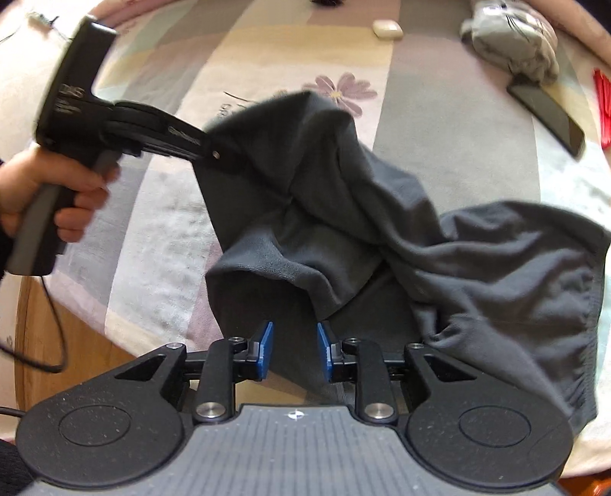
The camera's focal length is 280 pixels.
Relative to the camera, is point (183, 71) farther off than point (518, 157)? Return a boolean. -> True
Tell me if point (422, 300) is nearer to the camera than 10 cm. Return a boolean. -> False
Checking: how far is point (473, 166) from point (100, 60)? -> I'd say 40.9 cm.
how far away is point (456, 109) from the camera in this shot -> Close to 32.4 cm.
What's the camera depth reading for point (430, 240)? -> 27.0 cm or so.
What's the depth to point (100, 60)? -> It's roughly 11.8 cm from the lens.
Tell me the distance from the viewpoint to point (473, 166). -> It's roughly 30.7 cm from the lens.
